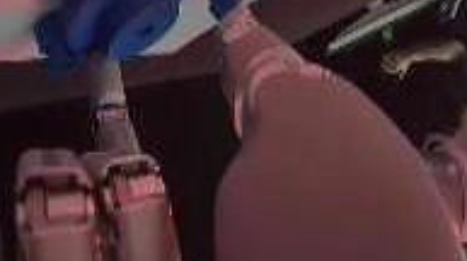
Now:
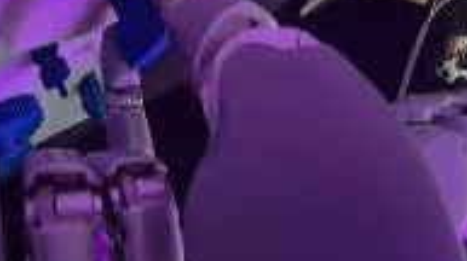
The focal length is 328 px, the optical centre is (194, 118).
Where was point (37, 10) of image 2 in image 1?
out of view
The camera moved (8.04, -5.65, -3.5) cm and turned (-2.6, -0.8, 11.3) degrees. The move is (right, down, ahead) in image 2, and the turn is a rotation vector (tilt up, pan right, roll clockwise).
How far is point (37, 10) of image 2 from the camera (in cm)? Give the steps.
Match in image 1: out of view, so can't triangulate
Depth ~ 10.0 cm
